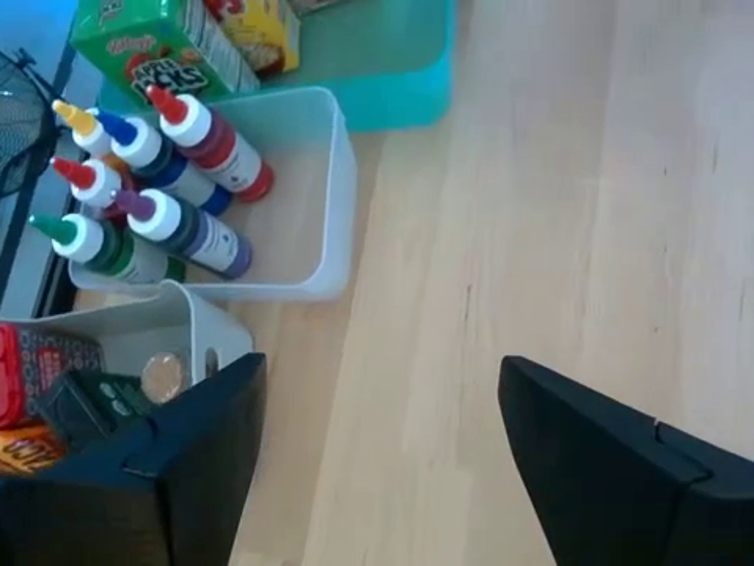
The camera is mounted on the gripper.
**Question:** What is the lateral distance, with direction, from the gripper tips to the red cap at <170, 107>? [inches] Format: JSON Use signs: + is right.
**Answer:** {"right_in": -4.1}

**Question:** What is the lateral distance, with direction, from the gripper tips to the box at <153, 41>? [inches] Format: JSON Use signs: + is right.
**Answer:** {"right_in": -4.8}

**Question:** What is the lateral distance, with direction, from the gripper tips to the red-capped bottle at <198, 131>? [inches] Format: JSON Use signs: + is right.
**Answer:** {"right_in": -3.6}

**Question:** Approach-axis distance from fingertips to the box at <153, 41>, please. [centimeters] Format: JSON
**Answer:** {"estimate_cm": 24.2}

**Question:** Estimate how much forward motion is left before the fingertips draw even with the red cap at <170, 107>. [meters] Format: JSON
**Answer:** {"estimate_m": 0.208}

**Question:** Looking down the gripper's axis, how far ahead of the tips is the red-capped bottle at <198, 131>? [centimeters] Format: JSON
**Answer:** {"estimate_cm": 21.8}

